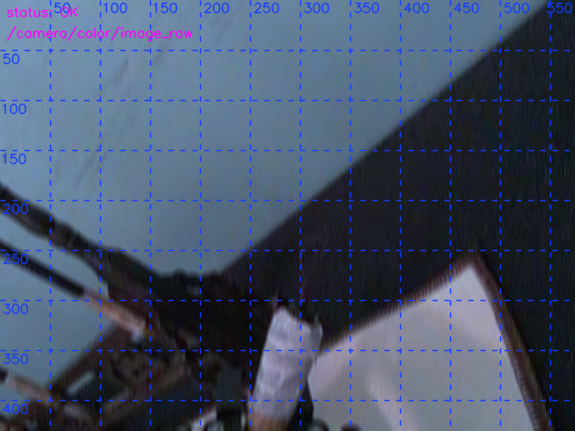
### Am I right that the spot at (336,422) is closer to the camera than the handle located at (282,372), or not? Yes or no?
no

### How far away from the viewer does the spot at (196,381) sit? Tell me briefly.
259 mm from the camera.

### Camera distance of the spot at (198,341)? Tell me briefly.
Depth: 271 mm.

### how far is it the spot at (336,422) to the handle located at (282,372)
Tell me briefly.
~146 mm

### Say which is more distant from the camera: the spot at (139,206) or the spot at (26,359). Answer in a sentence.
The spot at (26,359) is deeper.

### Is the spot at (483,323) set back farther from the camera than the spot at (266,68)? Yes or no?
no

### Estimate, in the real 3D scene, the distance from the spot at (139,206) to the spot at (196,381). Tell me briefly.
approx 224 mm

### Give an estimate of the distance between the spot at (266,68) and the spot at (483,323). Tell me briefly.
About 222 mm.

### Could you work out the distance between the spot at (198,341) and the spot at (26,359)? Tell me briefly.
About 461 mm.

